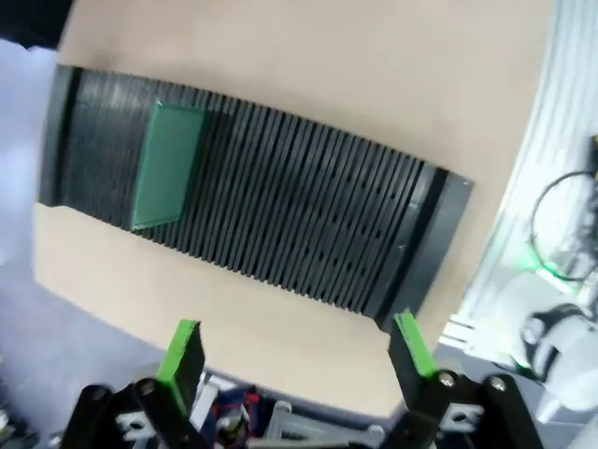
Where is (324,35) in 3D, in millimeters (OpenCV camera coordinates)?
(27, -202, 312)

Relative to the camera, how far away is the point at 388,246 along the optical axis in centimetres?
34.0

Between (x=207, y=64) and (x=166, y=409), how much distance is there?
1.130 ft

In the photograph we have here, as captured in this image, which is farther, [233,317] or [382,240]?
[233,317]

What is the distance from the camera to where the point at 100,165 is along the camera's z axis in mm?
347

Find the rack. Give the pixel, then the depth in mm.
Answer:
(308, 243), 350 mm

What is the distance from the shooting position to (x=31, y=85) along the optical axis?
1.223 m

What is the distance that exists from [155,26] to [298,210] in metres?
0.274

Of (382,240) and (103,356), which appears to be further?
(103,356)

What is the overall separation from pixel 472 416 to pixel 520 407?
0.016 m

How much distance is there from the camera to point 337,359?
0.403 m

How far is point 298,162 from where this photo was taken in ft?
1.073

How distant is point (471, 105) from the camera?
315mm

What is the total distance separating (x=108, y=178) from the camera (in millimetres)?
350

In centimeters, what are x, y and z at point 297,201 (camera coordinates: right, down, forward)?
(-0.1, -2.8, 33.7)

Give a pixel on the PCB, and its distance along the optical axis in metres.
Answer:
(169,167), 0.307 metres

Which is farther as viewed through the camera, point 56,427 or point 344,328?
point 56,427

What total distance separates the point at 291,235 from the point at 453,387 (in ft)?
0.874

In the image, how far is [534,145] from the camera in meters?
0.451
